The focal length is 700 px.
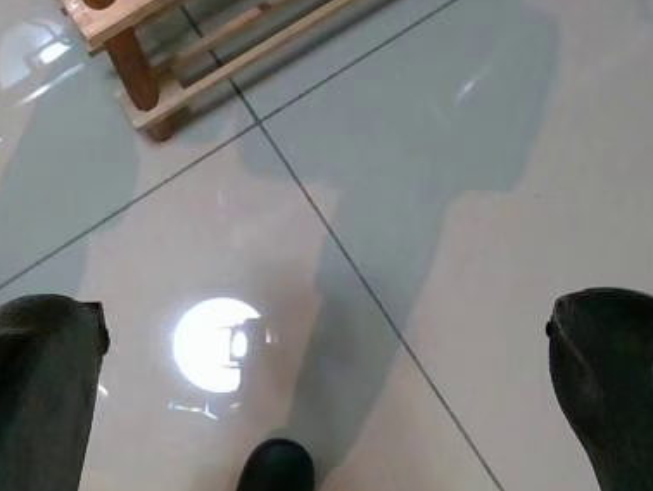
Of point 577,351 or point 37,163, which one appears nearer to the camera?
point 577,351

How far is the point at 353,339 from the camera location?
65.9 cm

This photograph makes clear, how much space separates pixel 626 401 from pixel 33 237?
0.648m

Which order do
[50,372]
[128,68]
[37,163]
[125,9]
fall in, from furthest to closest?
[37,163]
[128,68]
[125,9]
[50,372]

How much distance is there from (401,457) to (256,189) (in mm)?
291

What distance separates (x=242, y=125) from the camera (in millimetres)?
676

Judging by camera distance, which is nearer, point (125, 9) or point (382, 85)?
point (125, 9)

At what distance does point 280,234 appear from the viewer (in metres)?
0.665

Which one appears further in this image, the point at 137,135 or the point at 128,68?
the point at 137,135

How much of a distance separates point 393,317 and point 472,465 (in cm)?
15.9

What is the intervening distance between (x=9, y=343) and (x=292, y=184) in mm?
602

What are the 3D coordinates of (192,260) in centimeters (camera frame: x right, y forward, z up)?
(-13.0, 65.6, -1.4)

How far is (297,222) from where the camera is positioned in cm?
66.8

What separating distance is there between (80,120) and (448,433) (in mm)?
462

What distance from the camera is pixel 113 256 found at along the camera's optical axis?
64.9 centimetres

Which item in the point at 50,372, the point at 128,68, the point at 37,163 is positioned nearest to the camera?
the point at 50,372

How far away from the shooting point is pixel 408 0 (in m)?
0.690

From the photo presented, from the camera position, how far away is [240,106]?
681 millimetres

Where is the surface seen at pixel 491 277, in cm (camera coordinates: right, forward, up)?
(15.6, 67.6, -3.1)

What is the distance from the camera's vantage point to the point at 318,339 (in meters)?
0.657

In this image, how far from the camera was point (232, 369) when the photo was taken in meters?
0.659

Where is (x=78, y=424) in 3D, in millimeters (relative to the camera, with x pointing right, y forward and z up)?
(-33, 88, -24)

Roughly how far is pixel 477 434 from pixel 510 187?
238mm
